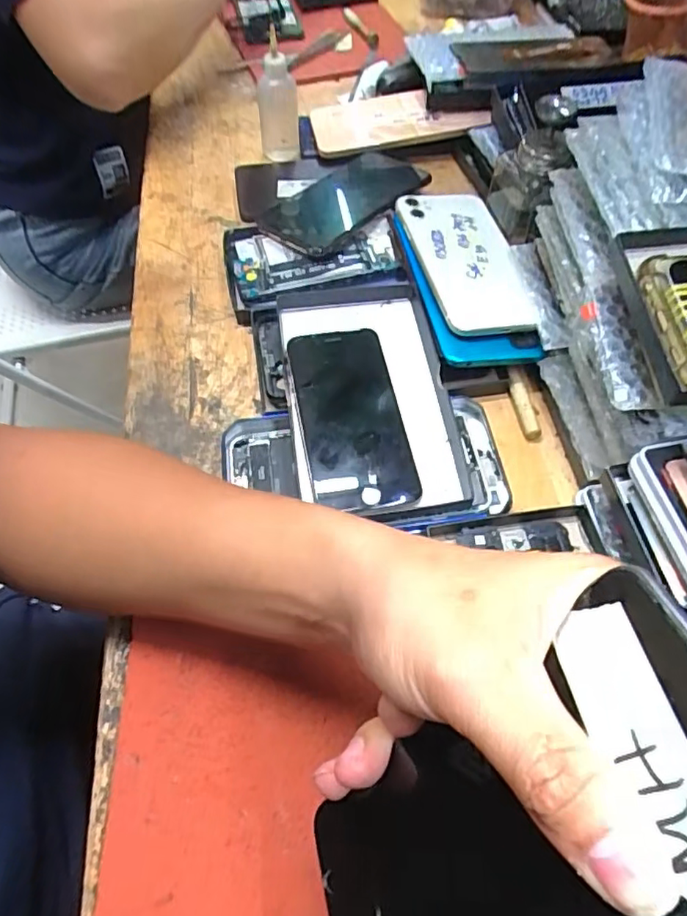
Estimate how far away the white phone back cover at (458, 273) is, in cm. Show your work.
Opposite edges: (435, 195), (501, 334)
Physical size across the line of sight ≈ 11.3 cm
Apparent size = √((501 - 435)² + (334 - 195)²) = 154 px
Focal length ≈ 590 px
Depth = focal length × physical size / apparent size = 590 × 11.3 / 154 = 43.3 cm
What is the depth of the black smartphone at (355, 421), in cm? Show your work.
Opposite edges: (337, 332), (371, 509)
Physical size across the line of sight ≈ 11.6 cm
Apparent size = √((371 - 337)² + (509 - 332)²) = 180 px
Depth = focal length × physical size / apparent size = 590 × 11.6 / 180 = 38.0 cm
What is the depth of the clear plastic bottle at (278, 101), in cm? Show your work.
Opposite edges: (271, 24), (284, 162)
Physical size across the line of sight ≈ 12.8 cm
Apparent size = √((284 - 271)² + (162 - 24)²) = 139 px
Depth = focal length × physical size / apparent size = 590 × 12.8 / 139 = 54.3 cm
